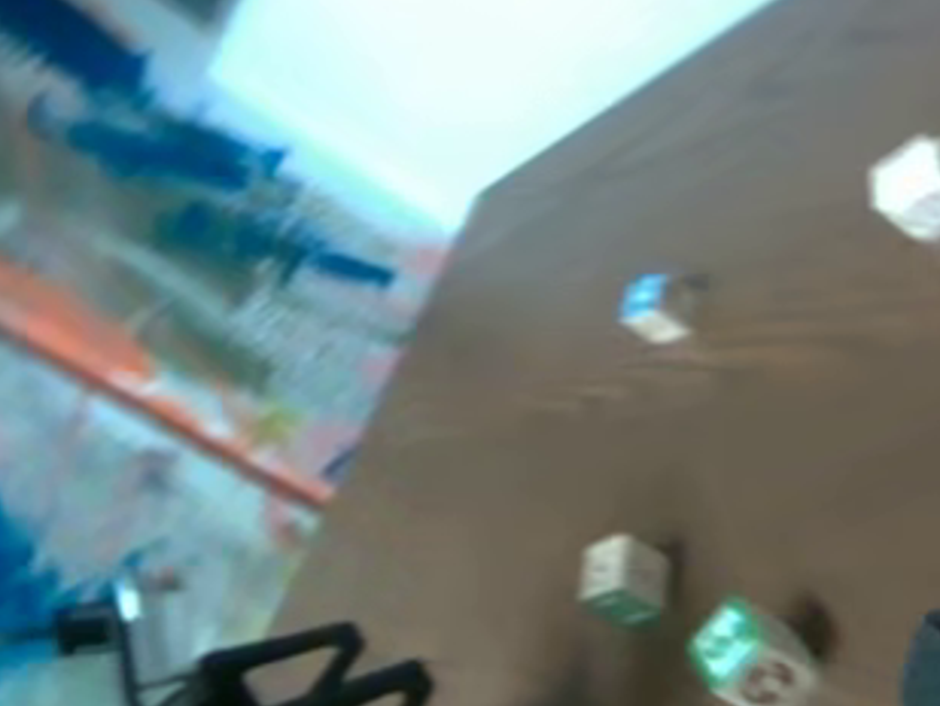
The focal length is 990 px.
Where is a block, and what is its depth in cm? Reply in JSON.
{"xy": [631, 567], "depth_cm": 47.1}
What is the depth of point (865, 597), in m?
0.372
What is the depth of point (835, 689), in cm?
36.3
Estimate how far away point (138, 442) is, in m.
1.209
